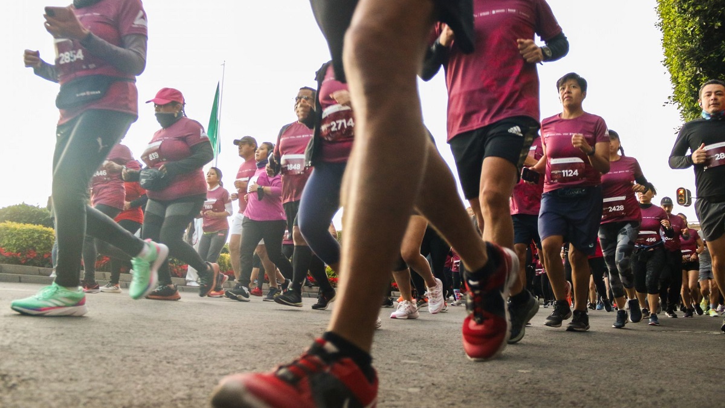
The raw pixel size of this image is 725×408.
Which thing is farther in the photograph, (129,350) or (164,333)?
(164,333)

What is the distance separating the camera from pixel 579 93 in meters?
5.95

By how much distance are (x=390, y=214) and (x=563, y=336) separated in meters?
3.46

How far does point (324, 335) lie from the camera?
1287mm

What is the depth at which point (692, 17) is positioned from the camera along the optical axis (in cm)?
1977

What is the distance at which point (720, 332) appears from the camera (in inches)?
231

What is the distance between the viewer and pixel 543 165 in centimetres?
584

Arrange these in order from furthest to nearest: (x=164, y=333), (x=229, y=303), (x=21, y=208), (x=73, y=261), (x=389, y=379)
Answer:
(x=21, y=208), (x=229, y=303), (x=73, y=261), (x=164, y=333), (x=389, y=379)

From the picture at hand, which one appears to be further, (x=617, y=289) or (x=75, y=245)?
(x=617, y=289)

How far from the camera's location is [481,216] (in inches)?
162

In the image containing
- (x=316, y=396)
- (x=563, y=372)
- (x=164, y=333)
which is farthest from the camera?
(x=164, y=333)

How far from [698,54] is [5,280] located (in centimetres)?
1960

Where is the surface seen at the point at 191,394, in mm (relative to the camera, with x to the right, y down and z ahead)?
(-434, 483, 1624)

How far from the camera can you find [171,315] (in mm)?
4340

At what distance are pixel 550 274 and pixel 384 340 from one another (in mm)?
2431

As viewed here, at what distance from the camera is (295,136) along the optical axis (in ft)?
23.8

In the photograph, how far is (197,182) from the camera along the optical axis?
282 inches

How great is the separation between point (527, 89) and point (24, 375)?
2914mm

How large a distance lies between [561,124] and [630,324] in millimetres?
2904

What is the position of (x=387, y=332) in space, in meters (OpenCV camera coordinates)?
(0.16, 0.81, 4.01)

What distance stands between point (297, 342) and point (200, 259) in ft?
15.3

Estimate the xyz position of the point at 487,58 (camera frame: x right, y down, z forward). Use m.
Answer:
(0.73, -0.85, 3.75)

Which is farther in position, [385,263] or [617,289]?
[617,289]
